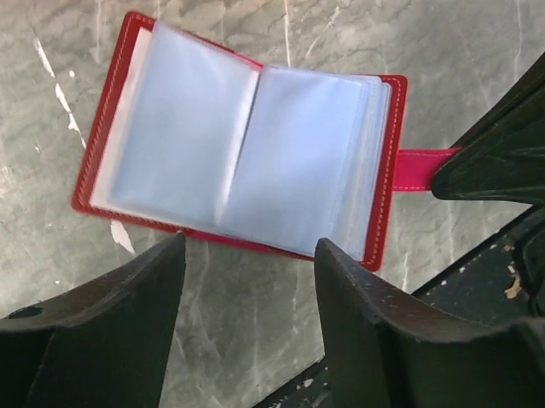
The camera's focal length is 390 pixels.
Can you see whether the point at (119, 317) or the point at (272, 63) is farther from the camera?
the point at (272, 63)
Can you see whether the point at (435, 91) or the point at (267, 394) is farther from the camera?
the point at (435, 91)
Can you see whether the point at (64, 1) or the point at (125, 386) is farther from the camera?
the point at (64, 1)
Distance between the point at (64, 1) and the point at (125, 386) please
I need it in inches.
7.1 inches
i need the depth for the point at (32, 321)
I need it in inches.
2.7 inches
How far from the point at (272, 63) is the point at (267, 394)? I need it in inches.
7.4 inches
